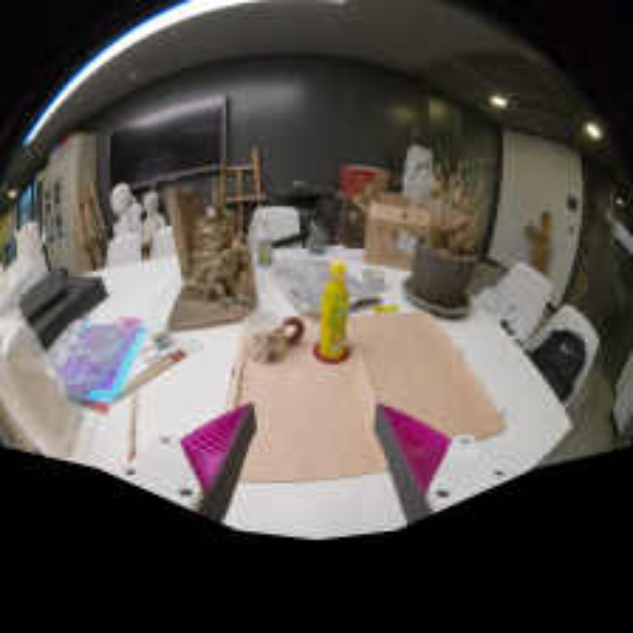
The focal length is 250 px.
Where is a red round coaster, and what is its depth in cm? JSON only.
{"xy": [315, 351], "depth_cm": 59.2}
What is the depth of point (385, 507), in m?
0.288
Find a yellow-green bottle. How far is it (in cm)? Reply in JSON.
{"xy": [334, 303], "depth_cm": 48.8}
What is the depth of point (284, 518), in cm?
27.4
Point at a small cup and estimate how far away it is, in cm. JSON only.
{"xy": [269, 343], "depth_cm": 52.4}
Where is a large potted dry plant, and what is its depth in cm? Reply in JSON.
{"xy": [445, 261], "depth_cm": 65.9}
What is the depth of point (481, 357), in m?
0.578
